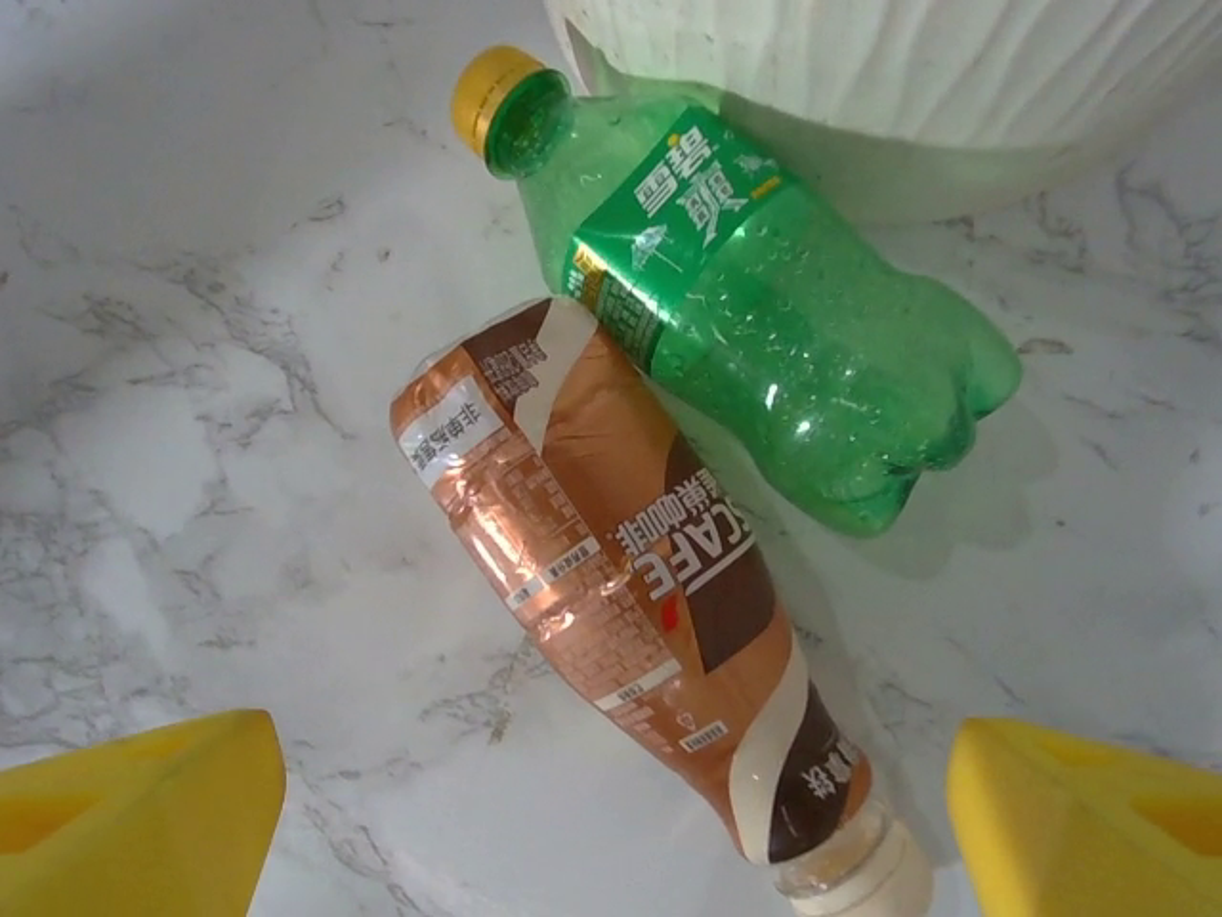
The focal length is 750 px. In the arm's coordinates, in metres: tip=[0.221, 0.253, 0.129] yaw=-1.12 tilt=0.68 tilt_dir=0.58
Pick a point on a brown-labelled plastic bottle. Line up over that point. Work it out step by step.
Brown-labelled plastic bottle: at (631, 612)
Spot straight below the gripper: (651, 710)
Gap right in the picture ~ -0.003 m
Gap up in the picture ~ 0.021 m
Picture right, in the arm's axes = (cos(yaw), sin(yaw)) = (cos(-1.12), sin(-1.12)) = (0.436, -0.900)
Picture up, in the arm's axes = (-sin(yaw), cos(yaw)) = (0.900, 0.436)
Move = gap right * picture right + gap up * picture up = -0.003 * (0.436, -0.900) + 0.021 * (0.900, 0.436) = (0.018, 0.012) m
Goal = tip + move = (0.221, 0.253) + (0.018, 0.012) = (0.239, 0.265) m
Distance to move = sqrt(0.018**2 + 0.012**2) = 0.022 m
Already lined up (within 0.02 m)? 0.022 >= 0.02, so no
